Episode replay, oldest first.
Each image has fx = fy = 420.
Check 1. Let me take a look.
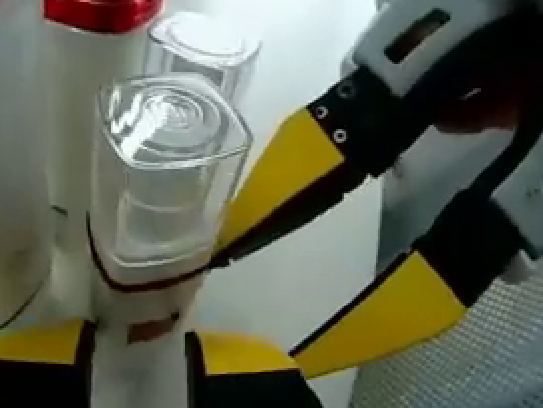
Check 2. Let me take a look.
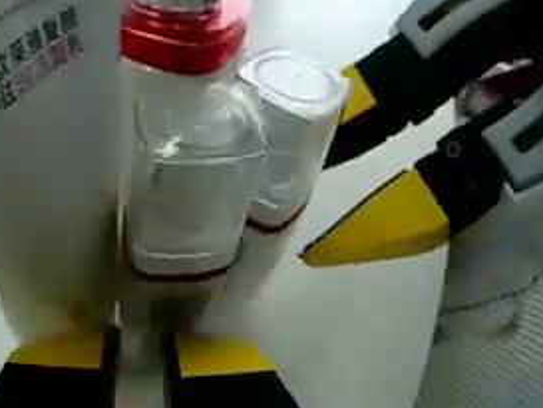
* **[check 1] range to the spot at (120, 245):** 8.7 centimeters
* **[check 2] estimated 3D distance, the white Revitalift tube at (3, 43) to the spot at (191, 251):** 6.3 centimeters
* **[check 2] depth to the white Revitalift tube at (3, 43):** 4.7 centimeters
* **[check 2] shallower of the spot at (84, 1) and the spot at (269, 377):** the spot at (84, 1)
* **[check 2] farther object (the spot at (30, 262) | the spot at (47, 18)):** the spot at (30, 262)
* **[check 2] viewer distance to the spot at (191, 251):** 9.6 centimeters
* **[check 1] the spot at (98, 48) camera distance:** 10.0 centimeters
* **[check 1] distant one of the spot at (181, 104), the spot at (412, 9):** the spot at (412, 9)
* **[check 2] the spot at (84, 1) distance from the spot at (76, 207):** 4.1 centimeters
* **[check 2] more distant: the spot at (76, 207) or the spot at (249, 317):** the spot at (249, 317)
